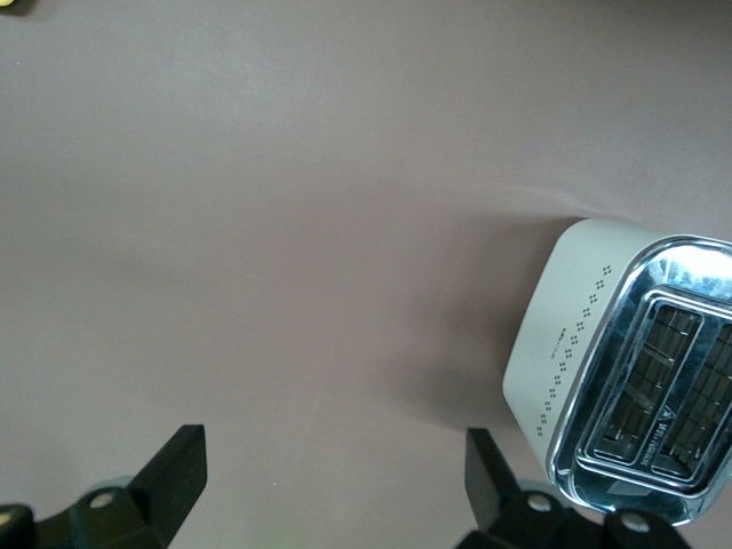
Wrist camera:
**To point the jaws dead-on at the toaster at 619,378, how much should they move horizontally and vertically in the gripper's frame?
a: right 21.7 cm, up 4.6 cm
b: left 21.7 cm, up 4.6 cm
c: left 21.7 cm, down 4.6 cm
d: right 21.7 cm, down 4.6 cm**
d

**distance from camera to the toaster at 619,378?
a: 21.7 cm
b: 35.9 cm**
b

